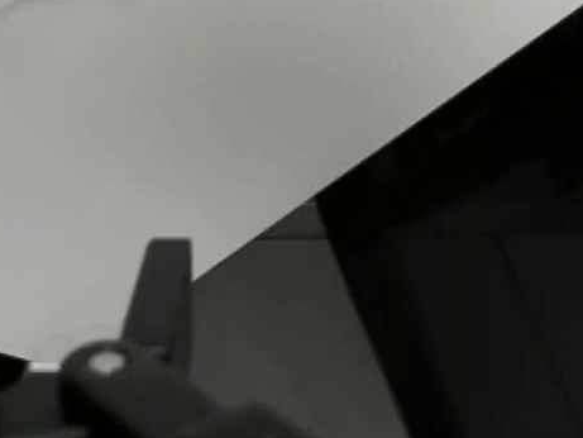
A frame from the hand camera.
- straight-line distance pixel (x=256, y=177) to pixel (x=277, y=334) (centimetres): 90
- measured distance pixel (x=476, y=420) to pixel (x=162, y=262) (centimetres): 71
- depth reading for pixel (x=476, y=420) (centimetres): 81
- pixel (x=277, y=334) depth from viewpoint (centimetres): 155
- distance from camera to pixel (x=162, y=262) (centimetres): 15
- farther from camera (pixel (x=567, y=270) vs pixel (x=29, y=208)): pixel (x=567, y=270)
